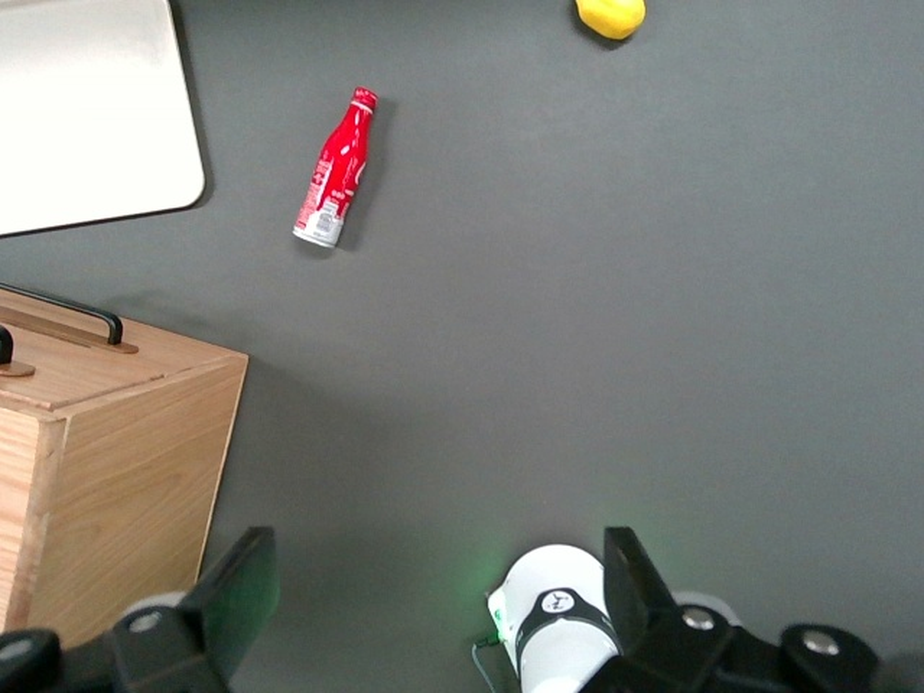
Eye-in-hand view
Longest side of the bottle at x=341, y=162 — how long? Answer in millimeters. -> 186 mm
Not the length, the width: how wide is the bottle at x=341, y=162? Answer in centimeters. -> 5.1 cm
